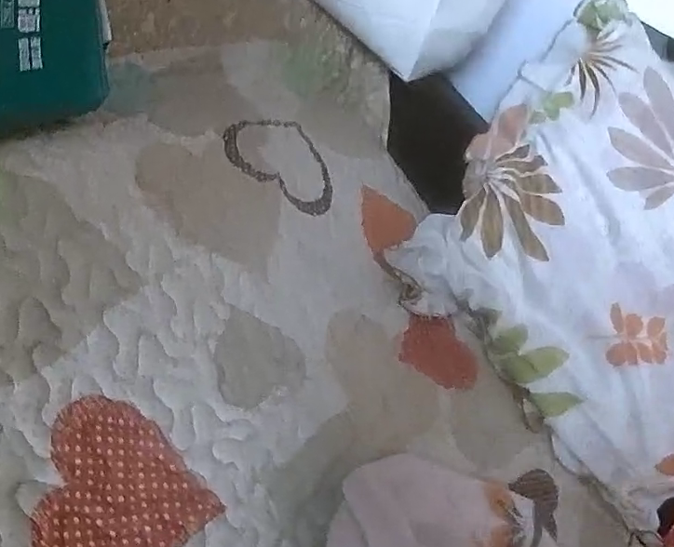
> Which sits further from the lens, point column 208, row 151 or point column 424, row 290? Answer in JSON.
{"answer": "point column 424, row 290"}
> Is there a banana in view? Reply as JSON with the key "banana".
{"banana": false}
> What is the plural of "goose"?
The plural of "goose" is "geese".
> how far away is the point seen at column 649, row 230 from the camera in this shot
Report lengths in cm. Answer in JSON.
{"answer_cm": 48.4}
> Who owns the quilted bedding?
Can't tell from the photo.
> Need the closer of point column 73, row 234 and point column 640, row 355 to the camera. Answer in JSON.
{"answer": "point column 73, row 234"}
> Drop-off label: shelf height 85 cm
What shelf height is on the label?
85 cm
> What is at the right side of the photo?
It is white fabric printed with flowers and leaves, and it looks like a pillow.
